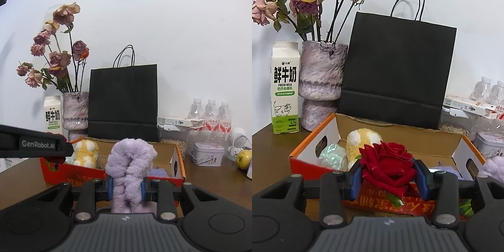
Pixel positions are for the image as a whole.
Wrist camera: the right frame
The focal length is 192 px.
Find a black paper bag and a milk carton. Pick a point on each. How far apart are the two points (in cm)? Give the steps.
Black paper bag: at (398, 71), depth: about 44.4 cm
Milk carton: at (285, 88), depth: about 41.2 cm
Gap in the image plane: about 27.7 cm
Depth gap = 44.4 - 41.2 = 3.2 cm
Straight-line distance = sqrt(gap in the image plane^2 + depth gap^2) = sqrt(27.7^2 + 3.2^2) = 27.9 cm
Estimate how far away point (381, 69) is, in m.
0.445
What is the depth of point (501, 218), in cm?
5.4
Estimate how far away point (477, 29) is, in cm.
50.7
